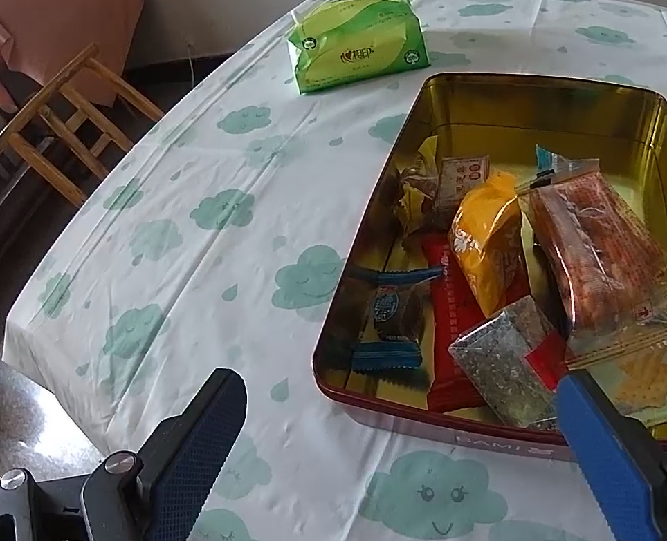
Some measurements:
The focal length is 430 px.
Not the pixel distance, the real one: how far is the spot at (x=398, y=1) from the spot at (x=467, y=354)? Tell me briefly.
That's roughly 357 millimeters.
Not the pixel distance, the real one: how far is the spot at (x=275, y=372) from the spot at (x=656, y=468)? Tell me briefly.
That's roughly 207 millimeters.
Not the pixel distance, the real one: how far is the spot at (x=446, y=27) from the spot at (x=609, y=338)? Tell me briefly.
That's roughly 413 millimeters.
